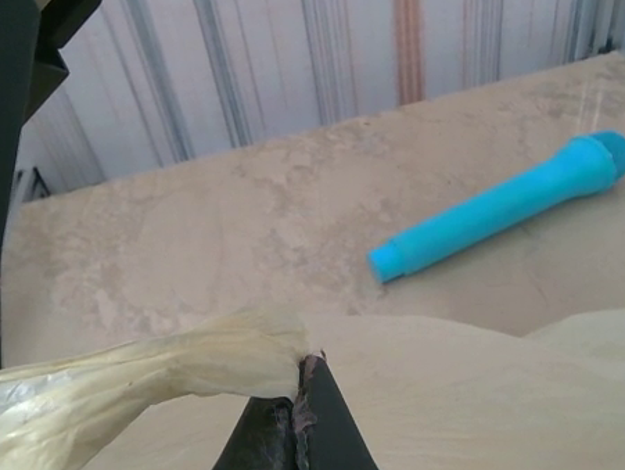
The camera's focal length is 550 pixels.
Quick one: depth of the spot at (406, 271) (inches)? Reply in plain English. The estimated depth of the spot at (406, 271) from the camera is 16.2 in.
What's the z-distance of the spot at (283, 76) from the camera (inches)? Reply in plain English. In this image, the depth of the spot at (283, 76) is roughly 25.3 in.
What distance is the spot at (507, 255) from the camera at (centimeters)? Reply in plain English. The spot at (507, 255) appears at a camera distance of 42.4 cm.
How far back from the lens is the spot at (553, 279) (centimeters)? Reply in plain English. The camera is separated from the spot at (553, 279) by 40.1 cm.
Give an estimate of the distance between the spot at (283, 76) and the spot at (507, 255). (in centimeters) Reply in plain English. The straight-line distance between the spot at (283, 76) and the spot at (507, 255) is 35.1 cm.
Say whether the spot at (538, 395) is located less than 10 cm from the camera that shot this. No
